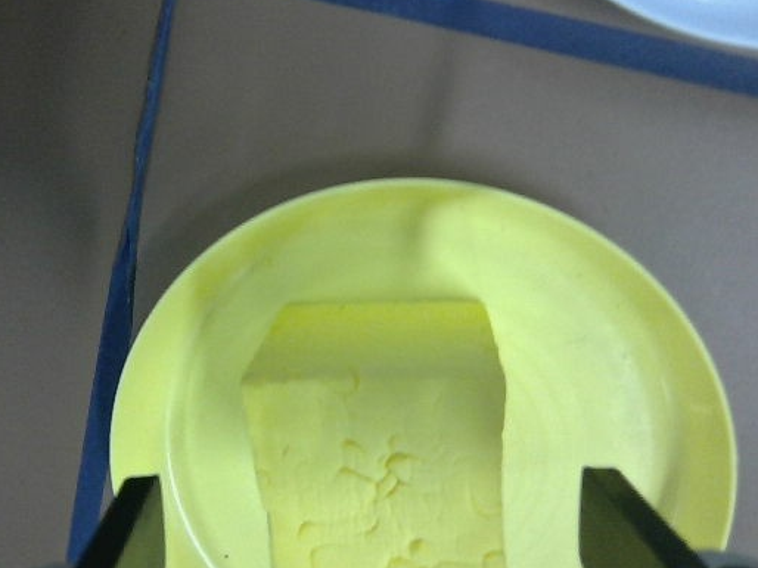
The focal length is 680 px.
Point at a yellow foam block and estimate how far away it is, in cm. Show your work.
Pixel: (373, 402)
Edges: (254, 452), (500, 446)
Apparent span = √((500 - 254)² + (452 - 446)²) = 246 px
Real span ≈ 5.9 cm
Depth = focal length · real span / apparent span = 680 · 5.9 / 246 = 16.3 cm
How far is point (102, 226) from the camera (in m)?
0.223
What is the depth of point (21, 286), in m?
0.231
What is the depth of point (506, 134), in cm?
20.3
